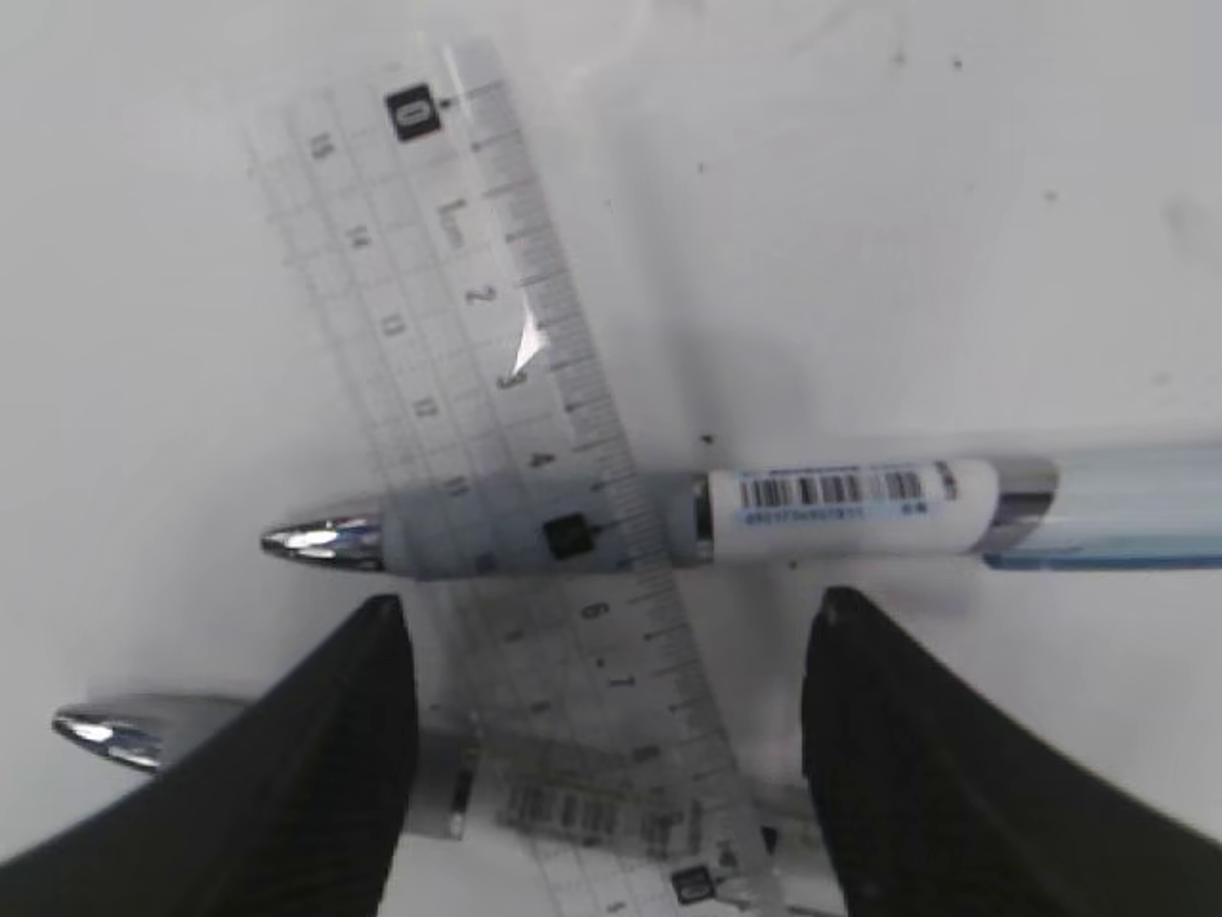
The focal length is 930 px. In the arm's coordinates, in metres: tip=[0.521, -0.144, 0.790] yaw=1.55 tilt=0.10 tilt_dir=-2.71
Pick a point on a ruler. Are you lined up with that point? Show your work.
Ruler: at (518, 478)
Spot straight below the gripper: (606, 619)
Gap right in the image ≈ -0.010 m
Gap up in the image ≈ 0.021 m
Image right, in the arm's axes = (cos(yaw), sin(yaw)) = (cos(1.55), sin(1.55)) = (0.021, 1.000)
Image up, in the arm's axes = (-sin(yaw), cos(yaw)) = (-1.000, 0.021)
Move = gap right * image right + gap up * image up = -0.010 * (0.021, 1.000) + 0.021 * (-1.000, 0.021) = (-0.021, -0.010) m
New position = tip + move = (0.521, -0.144) + (-0.021, -0.010) = (0.500, -0.154) m
Distance to move = sqrt((-0.021)^2 + (-0.010)^2) = 0.023 m
Lined up (within 0.02 m)? 0.023 >= 0.02, so no
